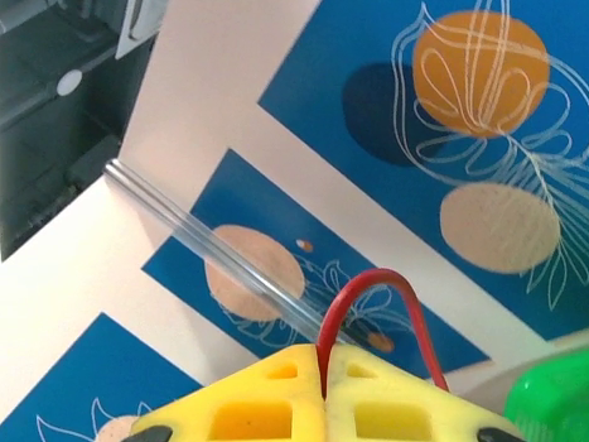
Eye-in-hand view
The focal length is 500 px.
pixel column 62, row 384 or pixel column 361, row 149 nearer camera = pixel column 361, row 149
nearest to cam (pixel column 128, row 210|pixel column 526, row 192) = pixel column 526, row 192
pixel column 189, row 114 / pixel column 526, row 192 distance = 21.6 inches
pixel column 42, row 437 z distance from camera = 32.0 inches
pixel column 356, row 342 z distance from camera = 43.1 inches
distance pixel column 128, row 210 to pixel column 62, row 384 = 13.7 inches
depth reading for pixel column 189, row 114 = 33.4 inches
